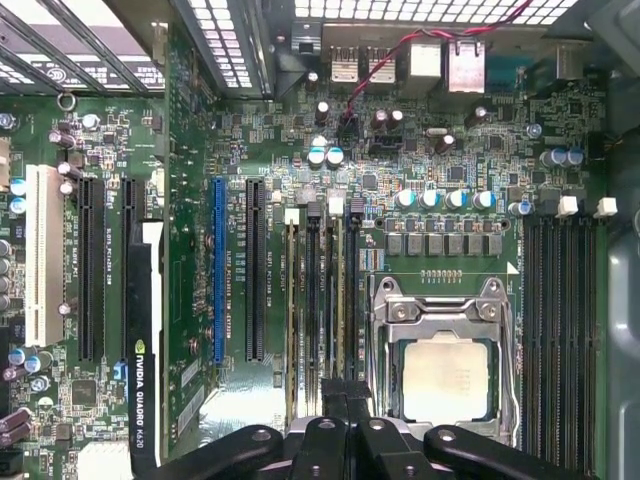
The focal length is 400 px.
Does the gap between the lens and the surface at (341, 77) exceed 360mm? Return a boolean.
False
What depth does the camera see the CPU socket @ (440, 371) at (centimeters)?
Looks like 20cm.
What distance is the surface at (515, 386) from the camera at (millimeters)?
Depth: 207mm.
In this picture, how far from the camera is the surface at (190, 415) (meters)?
Approximately 0.16m.
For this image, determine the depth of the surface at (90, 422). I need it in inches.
8in.
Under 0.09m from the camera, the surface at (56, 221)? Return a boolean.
False
